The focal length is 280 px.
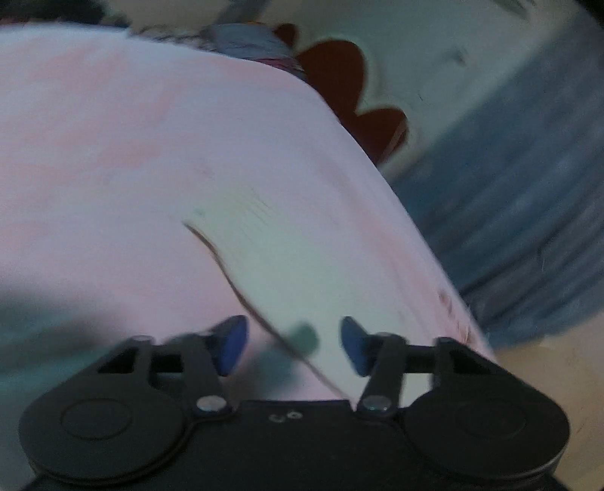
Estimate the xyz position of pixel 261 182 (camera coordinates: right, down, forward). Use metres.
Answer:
(-0.027, -0.057, 0.215)

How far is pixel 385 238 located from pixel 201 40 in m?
1.556

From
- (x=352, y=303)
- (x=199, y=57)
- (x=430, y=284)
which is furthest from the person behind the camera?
(x=430, y=284)

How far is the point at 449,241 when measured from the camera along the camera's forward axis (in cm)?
133.9

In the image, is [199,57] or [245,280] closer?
[245,280]

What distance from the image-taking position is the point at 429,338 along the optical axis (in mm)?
274

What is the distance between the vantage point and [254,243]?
6.91 inches

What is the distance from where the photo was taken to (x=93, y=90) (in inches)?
5.41

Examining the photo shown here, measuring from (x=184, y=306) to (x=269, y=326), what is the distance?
0.163 ft

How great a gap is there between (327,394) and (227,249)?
102mm

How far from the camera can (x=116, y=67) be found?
16.2cm

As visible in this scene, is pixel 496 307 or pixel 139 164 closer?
pixel 139 164

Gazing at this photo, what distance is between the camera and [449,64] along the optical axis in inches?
44.65

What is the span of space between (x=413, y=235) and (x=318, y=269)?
233 millimetres

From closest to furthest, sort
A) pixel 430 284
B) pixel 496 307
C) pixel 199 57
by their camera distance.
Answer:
pixel 199 57, pixel 430 284, pixel 496 307

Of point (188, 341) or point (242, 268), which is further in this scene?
point (242, 268)

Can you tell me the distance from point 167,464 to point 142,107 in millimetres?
214

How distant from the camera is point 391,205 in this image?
38.0 centimetres

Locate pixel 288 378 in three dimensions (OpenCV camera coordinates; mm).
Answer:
(-4, 65, 140)

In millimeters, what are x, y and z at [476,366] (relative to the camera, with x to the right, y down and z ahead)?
(59, 36, 73)

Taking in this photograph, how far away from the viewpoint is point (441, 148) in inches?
50.27

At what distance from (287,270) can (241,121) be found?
0.154 metres

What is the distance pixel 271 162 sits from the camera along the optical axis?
0.238 metres
